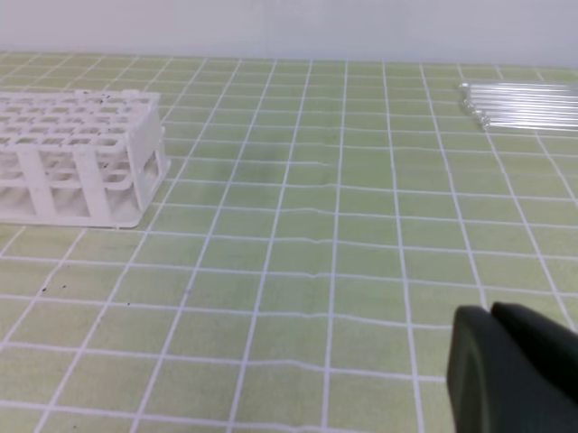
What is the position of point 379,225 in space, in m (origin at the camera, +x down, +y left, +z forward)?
(-0.004, -0.076, 0.418)

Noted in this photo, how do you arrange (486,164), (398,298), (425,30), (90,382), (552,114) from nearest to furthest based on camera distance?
1. (90,382)
2. (398,298)
3. (486,164)
4. (552,114)
5. (425,30)

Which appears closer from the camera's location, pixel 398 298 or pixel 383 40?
pixel 398 298

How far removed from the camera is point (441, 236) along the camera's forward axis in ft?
1.333

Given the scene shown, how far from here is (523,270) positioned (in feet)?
1.224

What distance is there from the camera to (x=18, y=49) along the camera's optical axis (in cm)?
79.6

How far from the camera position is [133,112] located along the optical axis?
433mm

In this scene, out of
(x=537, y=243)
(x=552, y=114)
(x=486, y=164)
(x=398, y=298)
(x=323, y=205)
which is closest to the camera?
(x=398, y=298)

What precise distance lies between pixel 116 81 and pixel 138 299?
0.413m

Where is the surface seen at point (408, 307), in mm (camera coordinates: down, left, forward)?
(47, -81, 345)

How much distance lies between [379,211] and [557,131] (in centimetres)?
24.4

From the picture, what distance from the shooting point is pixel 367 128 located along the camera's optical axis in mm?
562

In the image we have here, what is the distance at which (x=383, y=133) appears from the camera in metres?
0.553

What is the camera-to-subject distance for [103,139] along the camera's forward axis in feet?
1.302

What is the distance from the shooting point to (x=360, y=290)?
35.8 cm

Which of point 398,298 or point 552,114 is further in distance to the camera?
point 552,114

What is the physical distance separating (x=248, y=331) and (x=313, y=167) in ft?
0.690

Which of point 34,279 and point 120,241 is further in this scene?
point 120,241

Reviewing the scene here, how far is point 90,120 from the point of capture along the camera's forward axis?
42.6 cm

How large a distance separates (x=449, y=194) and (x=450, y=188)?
0.035 ft

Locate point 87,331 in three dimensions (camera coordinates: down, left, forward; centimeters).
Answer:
(6.0, 11.6, 33.2)

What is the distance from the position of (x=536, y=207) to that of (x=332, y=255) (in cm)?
17.5

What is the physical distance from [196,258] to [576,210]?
0.296m
